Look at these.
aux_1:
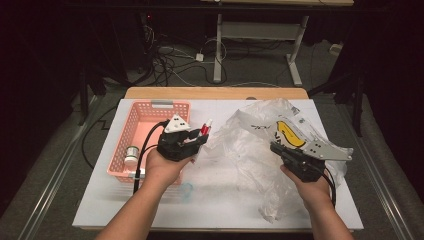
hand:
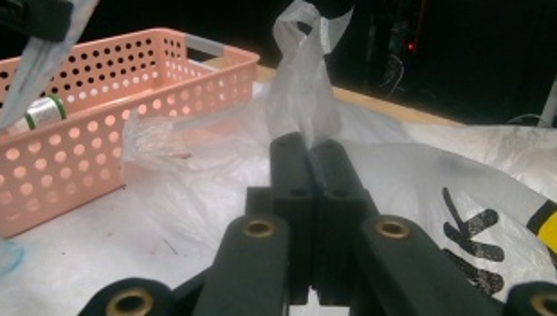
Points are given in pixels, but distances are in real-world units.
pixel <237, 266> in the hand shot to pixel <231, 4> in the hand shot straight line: 1502 mm
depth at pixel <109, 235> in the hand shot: 304 mm
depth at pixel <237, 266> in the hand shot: 61 mm
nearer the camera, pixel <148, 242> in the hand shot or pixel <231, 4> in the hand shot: pixel <148, 242> in the hand shot
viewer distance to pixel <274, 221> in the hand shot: 73 mm
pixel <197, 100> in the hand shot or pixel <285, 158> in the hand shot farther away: pixel <197, 100> in the hand shot
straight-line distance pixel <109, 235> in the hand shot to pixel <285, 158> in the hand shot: 252 mm
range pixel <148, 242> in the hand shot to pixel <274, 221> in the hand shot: 248 mm
